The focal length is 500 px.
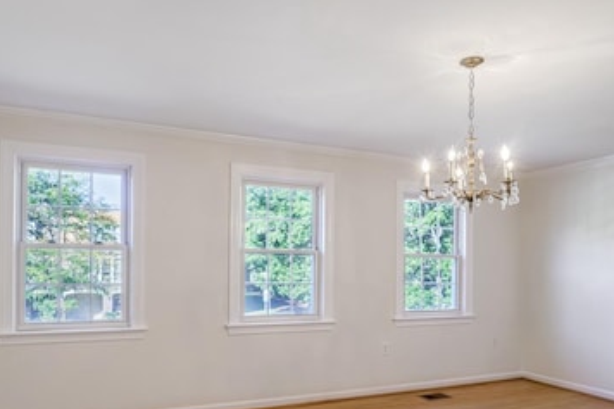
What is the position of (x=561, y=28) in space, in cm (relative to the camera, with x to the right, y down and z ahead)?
(127, -87, 266)

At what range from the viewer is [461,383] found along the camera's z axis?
5.58m

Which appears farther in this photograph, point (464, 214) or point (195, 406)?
point (464, 214)

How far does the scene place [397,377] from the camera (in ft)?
17.2

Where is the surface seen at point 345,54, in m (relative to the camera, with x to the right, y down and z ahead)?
(0.22, -0.84, 2.99)

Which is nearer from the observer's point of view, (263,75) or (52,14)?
(52,14)

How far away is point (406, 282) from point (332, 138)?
183cm

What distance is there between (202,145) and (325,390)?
104 inches

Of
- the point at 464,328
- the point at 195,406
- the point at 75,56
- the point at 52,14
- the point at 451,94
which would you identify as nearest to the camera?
the point at 52,14

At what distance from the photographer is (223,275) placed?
15.0ft

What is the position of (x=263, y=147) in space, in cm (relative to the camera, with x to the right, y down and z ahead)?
(-42, -52, 489)

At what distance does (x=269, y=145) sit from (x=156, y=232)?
53.8 inches

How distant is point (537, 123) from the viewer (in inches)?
166

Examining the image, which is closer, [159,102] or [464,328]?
[159,102]

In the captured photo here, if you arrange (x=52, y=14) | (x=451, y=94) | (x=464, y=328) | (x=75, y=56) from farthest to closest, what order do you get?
(x=464, y=328) → (x=451, y=94) → (x=75, y=56) → (x=52, y=14)

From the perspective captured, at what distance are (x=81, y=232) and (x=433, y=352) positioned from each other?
3833mm

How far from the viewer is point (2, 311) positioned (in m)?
3.74

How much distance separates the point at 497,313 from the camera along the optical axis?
19.6 feet

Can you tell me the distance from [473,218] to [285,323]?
267 centimetres

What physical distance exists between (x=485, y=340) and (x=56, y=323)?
4.61 m

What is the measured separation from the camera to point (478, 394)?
5.19 metres

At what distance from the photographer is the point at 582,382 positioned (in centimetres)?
538

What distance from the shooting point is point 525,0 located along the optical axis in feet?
7.92
